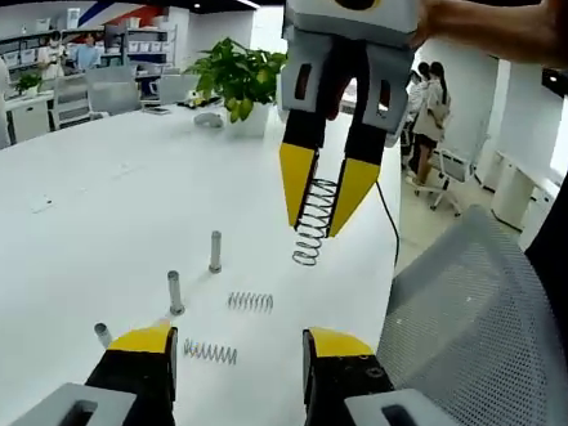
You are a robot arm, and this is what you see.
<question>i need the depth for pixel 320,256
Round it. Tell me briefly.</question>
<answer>Pixel 320,256 lies at roughly 16 inches from the camera.</answer>
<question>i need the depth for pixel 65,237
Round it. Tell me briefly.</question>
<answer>Pixel 65,237 lies at roughly 13 inches from the camera.</answer>
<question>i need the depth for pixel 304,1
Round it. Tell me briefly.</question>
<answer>Pixel 304,1 lies at roughly 5 inches from the camera.</answer>
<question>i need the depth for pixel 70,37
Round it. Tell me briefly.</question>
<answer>Pixel 70,37 lies at roughly 123 inches from the camera.</answer>
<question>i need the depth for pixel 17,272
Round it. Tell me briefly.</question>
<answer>Pixel 17,272 lies at roughly 9 inches from the camera.</answer>
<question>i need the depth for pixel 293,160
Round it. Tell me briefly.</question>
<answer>Pixel 293,160 lies at roughly 6 inches from the camera.</answer>
